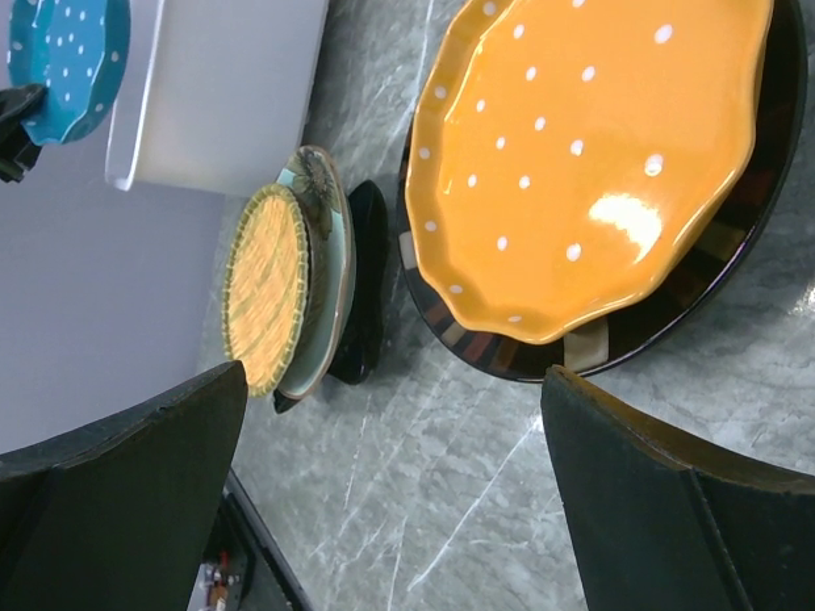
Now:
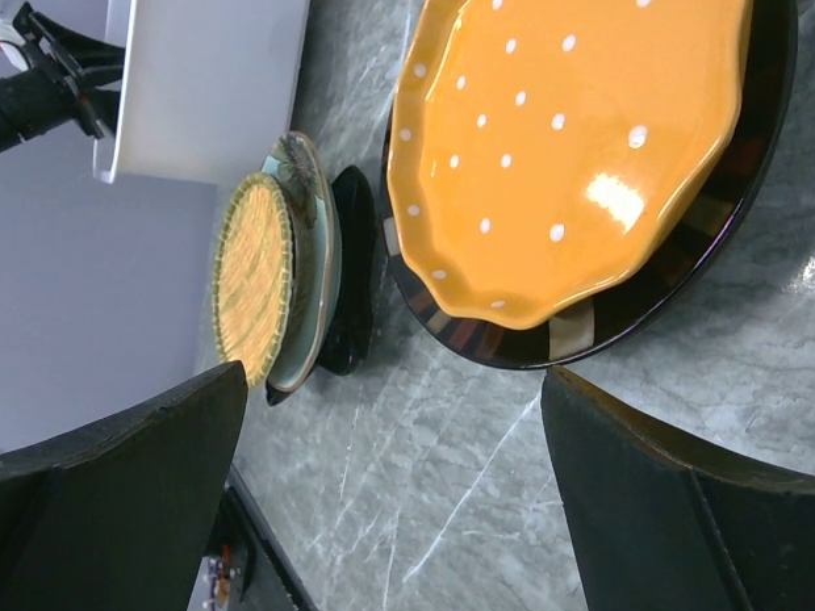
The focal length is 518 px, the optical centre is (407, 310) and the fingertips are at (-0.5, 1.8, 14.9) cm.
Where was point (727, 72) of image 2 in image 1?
[742, 109]
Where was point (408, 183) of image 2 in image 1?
[425, 199]
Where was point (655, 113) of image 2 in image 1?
[672, 143]
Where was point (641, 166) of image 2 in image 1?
[658, 192]
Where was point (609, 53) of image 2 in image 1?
[627, 85]
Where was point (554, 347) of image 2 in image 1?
[568, 362]
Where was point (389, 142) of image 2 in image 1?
[408, 159]
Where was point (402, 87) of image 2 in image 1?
[423, 107]
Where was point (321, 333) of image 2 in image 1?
[335, 342]
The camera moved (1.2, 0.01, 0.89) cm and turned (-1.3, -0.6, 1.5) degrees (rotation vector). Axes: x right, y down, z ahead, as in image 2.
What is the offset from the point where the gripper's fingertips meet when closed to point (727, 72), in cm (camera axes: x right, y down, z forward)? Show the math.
In image 1: (742, 109)
Lens distortion: small
With the camera's turn undone = (742, 109) rotated by (1.3, 0.6, -1.5) degrees = (747, 85)
Shift in x = 747 - 727 = 20 px
Pixels from centre = 747 - 407 = 340 px
Depth = (focal length * move right - pixels from centre * move ahead) / shift = (518 * 1.2 - 340 * 0.89) / 20 = (621.6 - 302.6) / 20 = 319 / 20 = 15.9 cm
Right of the camera ≈ 10.0 cm
Down from the camera ≈ -7.4 cm
Offset = (right, down, depth) - fingertips = (10.0, -7.4, 15.9) - (-0.5, 1.8, 14.9) = (10.5, -9.2, 1.0) cm
Is that point where the fingertips would close? no
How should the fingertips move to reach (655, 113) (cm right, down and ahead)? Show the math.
In image 1: (672, 143)
Lens distortion: small
With the camera's turn undone = (672, 143) rotated by (1.3, 0.6, -1.5) degrees = (676, 122)
Shift in x = 676 - 655 = 21 px
Pixels from centre = 676 - 407 = 269 px
Depth = (focal length * move right - pixels from centre * move ahead) / shift = (518 * 1.2 - 269 * 0.89) / 21 = (621.6 - 239.41) / 21 = 382.19 / 21 = 18.2 cm
Right of the camera = (x - centre x) * depth / focal length = (655 - 407) * 18.2 / 518 = 8.7 cm
Down from the camera = (y - centre y) * depth / focal length = (113 - 310) * 18.2 / 518 = -6.9 cm
Offset = (right, down, depth) - fingertips = (8.7, -6.9, 18.2) - (-0.5, 1.8, 14.9) = (9.2, -8.7, 3.3) cm
Is that point where the fingertips would close? no
